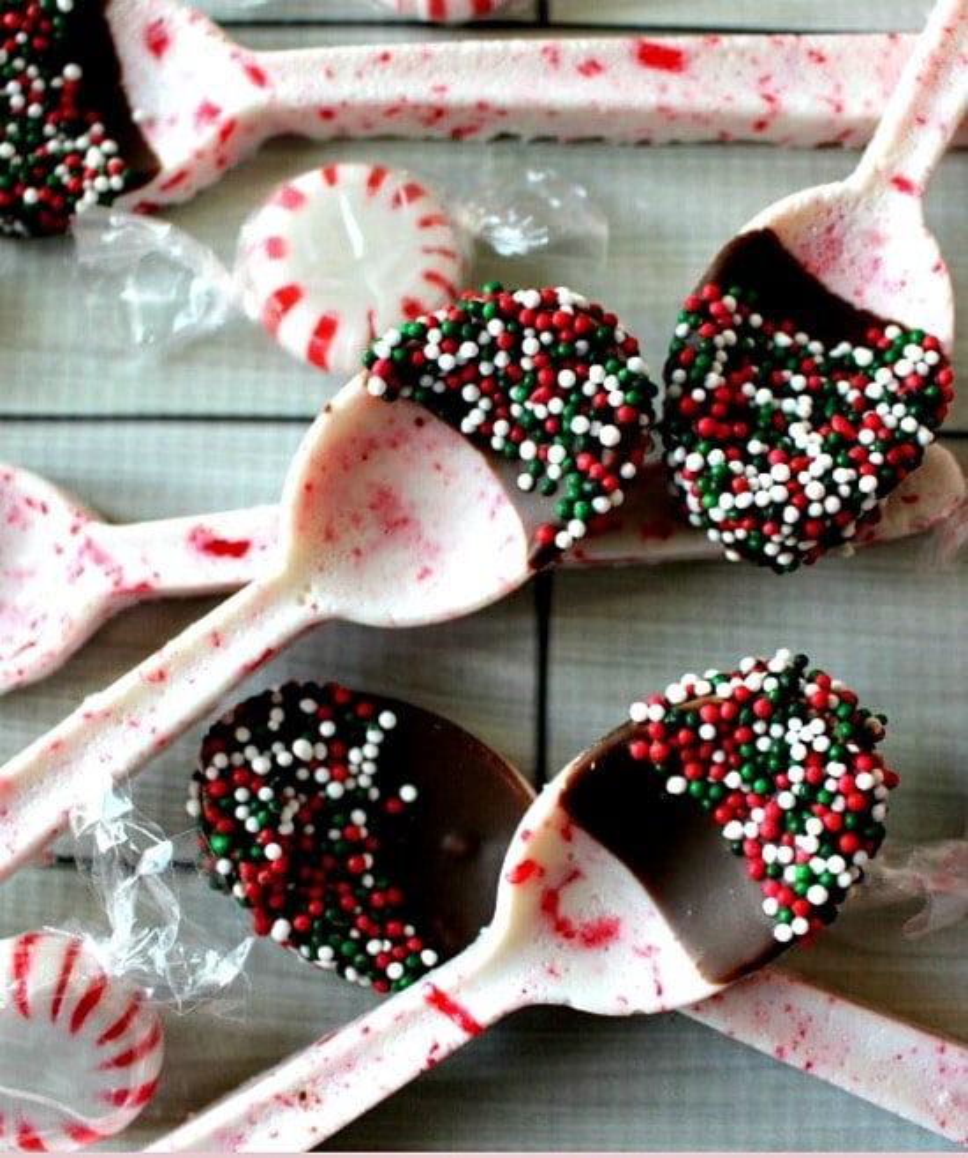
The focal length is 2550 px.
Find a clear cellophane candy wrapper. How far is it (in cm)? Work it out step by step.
Position in the image: (210, 298)
Edge pixels: (83, 298), (595, 208)
Span in the image = sqrt((595 - 83)^2 + (298 - 208)^2) = 520 px
Physical span ≈ 5.8 cm
Distance from the camera = focal length * physical span / span in the image = 2550 * 5.8 / 520 = 28.4 cm
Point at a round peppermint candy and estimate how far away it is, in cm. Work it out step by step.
Position in the image: (345, 261)
Edge pixels: (243, 305), (449, 217)
Span in the image = sqrt((449 - 243)^2 + (305 - 217)^2) = 224 px
Physical span ≈ 2.4 cm
Distance from the camera = focal length * physical span / span in the image = 2550 * 2.4 / 224 = 27.3 cm
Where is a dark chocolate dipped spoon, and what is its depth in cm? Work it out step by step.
Position in the image: (618, 891)
Edge pixels: (154, 1150), (877, 722)
Span in the image = sqrt((877 - 154)^2 + (1150 - 722)^2) = 840 px
Physical span ≈ 8.6 cm
Distance from the camera = focal length * physical span / span in the image = 2550 * 8.6 / 840 = 26.1 cm
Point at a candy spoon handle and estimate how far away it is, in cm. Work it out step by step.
Position in the image: (588, 87)
Edge pixels: (271, 87), (889, 87)
Span in the image = 889 - 271 = 618 px
Physical span ≈ 6.8 cm
Distance from the camera = focal length * physical span / span in the image = 2550 * 6.8 / 618 = 28.1 cm
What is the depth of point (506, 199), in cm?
28.3
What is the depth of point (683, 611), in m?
0.275
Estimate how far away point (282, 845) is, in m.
0.263
